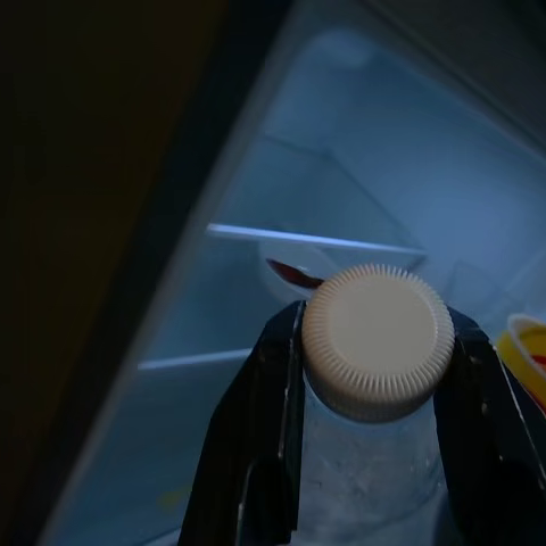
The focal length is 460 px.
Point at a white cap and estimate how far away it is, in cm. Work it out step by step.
Location: (377, 324)
Opposite edges: (378, 265), (378, 421)
Apparent size = 421 - 265 = 156 px
True size ≈ 3.2 cm
Distance from the camera = focal length × true size / apparent size = 460 × 3.2 / 156 = 9.4 cm
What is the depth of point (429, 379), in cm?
8.2
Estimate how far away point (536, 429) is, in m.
0.071
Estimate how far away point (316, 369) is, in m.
0.084
